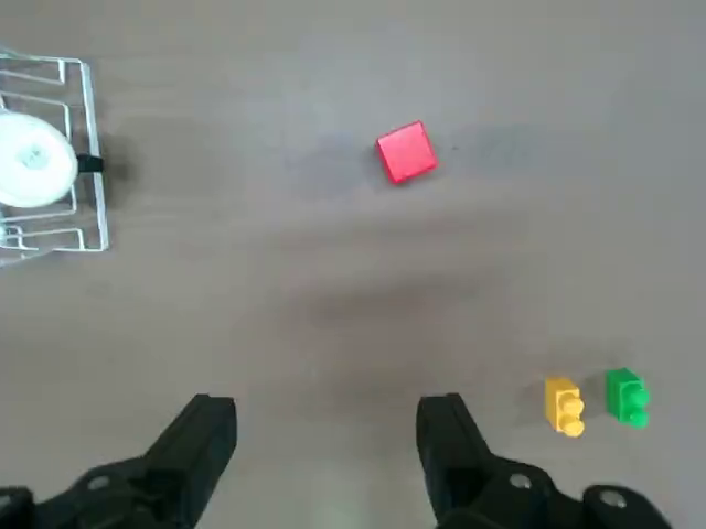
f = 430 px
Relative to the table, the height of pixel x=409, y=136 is 4.4 inches.
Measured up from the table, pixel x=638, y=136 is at 0.0 inches.
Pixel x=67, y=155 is 4.4 inches above the table.
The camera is 21.5 inches above the table.
